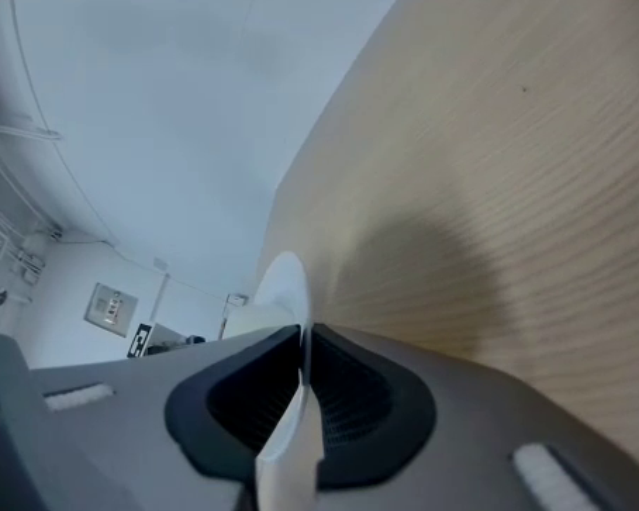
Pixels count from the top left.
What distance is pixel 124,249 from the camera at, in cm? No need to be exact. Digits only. 210
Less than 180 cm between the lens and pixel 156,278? no
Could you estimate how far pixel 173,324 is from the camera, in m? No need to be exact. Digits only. 2.42
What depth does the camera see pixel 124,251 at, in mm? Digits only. 2152
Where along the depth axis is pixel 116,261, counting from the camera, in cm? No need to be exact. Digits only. 220
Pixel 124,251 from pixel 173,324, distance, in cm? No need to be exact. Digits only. 115
